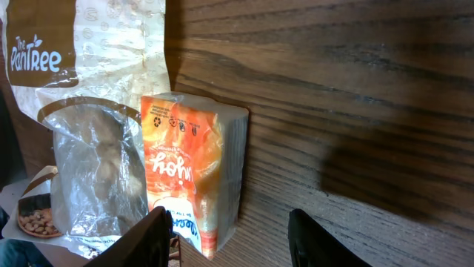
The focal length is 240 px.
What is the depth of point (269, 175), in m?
0.119
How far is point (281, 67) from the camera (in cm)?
10.1
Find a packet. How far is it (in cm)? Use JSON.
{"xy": [195, 127], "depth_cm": 10.1}
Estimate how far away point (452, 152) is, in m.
0.077
